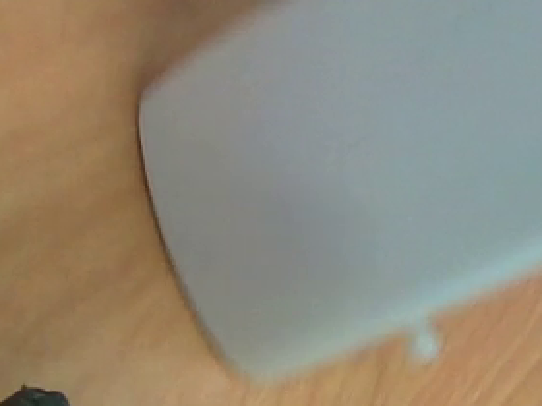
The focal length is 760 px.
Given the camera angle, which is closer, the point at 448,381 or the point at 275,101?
the point at 275,101

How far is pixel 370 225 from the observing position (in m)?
0.158

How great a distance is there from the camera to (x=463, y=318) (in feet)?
0.836

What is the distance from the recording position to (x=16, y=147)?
0.601ft

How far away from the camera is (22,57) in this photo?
0.191 meters

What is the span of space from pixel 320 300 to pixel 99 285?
54mm

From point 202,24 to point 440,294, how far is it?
11.8 cm

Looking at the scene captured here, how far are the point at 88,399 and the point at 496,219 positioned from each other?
9.8 centimetres

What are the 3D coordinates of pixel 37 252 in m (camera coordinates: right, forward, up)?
(-0.053, 0.178, -0.011)

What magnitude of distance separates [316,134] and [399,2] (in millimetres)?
33

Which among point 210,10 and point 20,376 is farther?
point 210,10

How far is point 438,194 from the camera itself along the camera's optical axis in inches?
5.87

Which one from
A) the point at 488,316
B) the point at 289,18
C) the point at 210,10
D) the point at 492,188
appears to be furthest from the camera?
the point at 488,316

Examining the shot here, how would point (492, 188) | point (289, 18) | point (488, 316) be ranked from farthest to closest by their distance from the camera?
1. point (488, 316)
2. point (289, 18)
3. point (492, 188)

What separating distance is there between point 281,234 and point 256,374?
0.043 m

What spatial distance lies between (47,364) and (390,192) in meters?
0.084

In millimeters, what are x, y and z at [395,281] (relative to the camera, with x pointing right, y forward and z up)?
(26, 158, -16)

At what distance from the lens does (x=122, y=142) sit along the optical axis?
200 mm

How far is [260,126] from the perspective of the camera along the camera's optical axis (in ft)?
0.561

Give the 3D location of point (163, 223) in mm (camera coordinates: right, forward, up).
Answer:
(-27, 195, -5)

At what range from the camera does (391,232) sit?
15.6 centimetres

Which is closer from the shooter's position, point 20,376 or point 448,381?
point 20,376

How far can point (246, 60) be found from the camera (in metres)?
0.173
